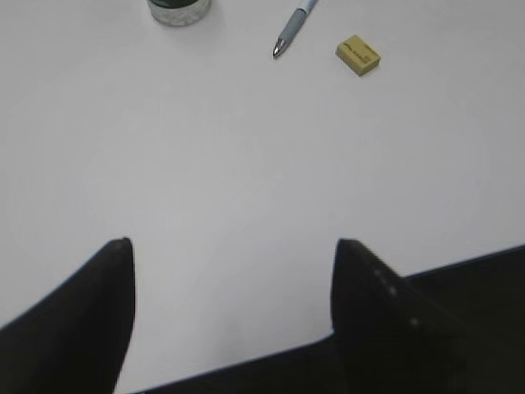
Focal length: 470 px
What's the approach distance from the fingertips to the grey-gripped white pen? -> 0.352 m
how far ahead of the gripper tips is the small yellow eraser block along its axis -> 0.303 m
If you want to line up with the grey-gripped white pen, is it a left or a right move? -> right
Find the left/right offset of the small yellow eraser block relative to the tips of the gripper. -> right 0.111 m
